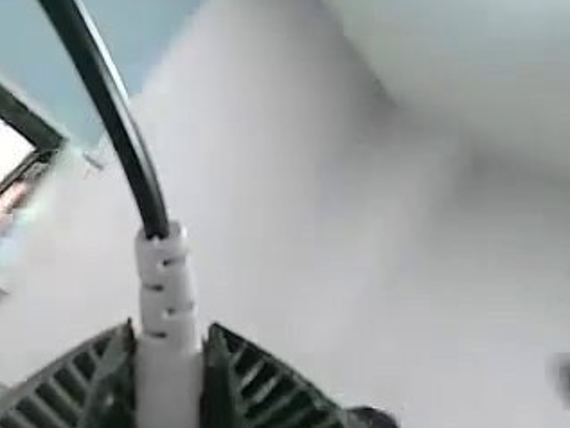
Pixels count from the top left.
[request] depth check: the white two-prong plug at (x=160, y=369) vs the surface at (x=516, y=207), which is farther
[reply] The surface at (x=516, y=207)
[request] Depth check: which is nearer the camera, the surface at (x=22, y=247) or the surface at (x=335, y=72)?
[reply] The surface at (x=22, y=247)
[request] How far are the surface at (x=22, y=247) and the surface at (x=202, y=252) from each other? Answer in m. Round it.
[reply] Roughly 0.7 m
[request] The surface at (x=76, y=261) — depth? Answer in m. Round it.
[reply] Roughly 2.6 m
